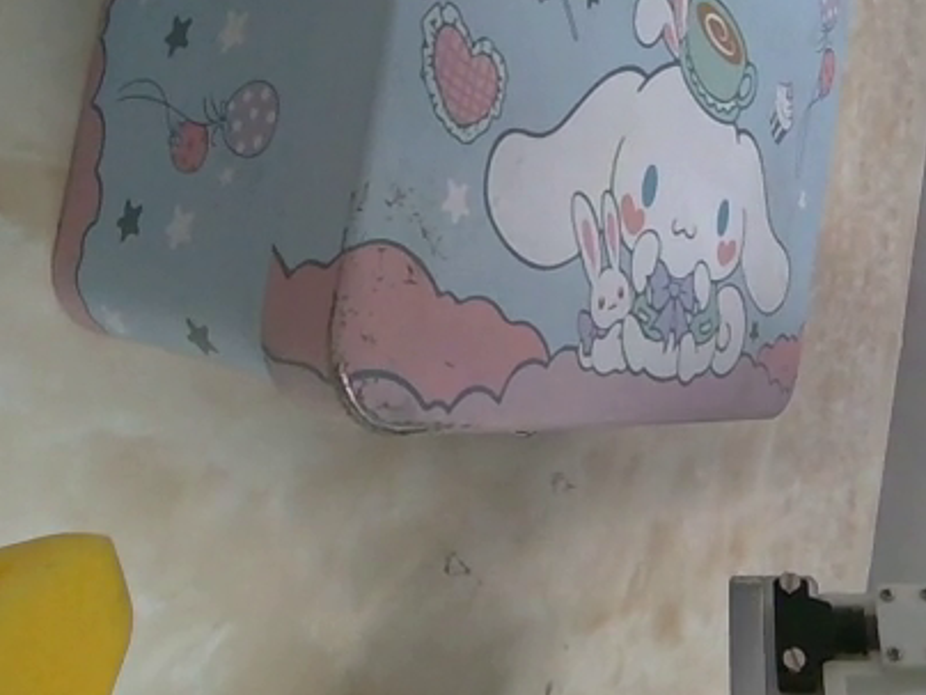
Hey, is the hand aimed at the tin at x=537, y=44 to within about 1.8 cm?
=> No.
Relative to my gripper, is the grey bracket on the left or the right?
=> right
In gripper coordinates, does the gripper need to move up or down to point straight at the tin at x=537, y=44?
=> up
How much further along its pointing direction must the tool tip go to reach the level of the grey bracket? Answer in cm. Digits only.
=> 8.2
